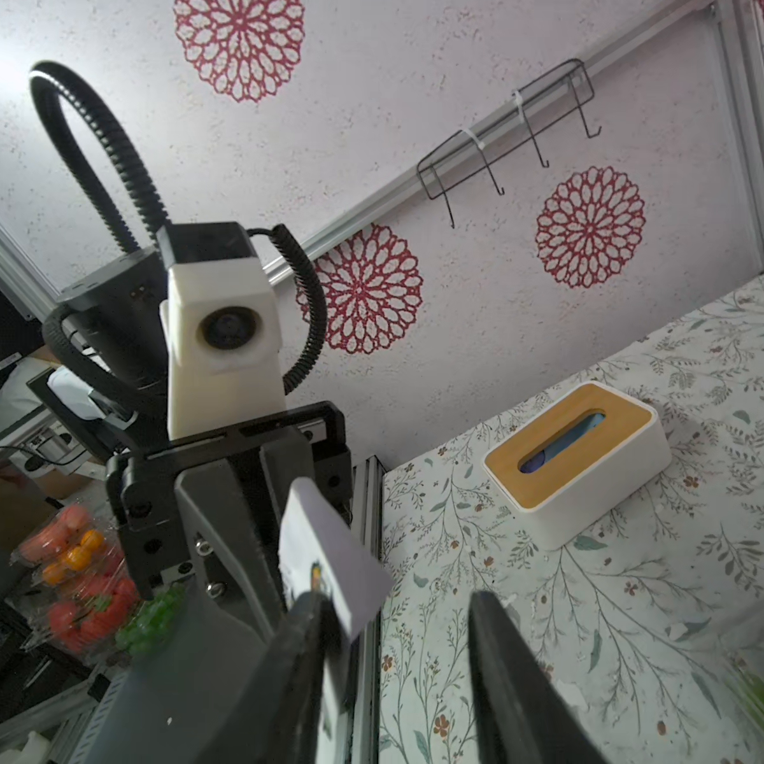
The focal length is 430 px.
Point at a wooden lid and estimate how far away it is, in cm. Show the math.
Position in the image: (590, 399)
Opposite edges: (504, 486), (622, 397)
Apparent size = √((622 − 504)² + (486 − 397)²) = 148 px
Real size ≈ 16.9 cm
Distance = focal length × real size ÷ apparent size = 430 × 16.9 ÷ 148 = 49.1 cm
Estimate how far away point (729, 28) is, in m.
0.559
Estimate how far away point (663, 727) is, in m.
0.306
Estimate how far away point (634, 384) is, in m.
0.596
